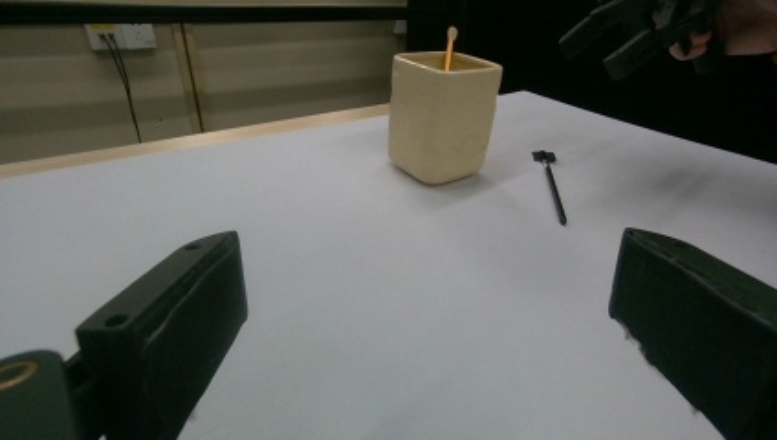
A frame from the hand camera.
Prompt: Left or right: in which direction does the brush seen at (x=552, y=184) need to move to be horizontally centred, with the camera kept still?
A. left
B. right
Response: A.

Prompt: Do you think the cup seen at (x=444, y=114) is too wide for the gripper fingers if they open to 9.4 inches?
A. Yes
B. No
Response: B.

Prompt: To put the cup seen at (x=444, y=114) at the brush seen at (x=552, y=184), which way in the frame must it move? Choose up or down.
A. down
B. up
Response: A.

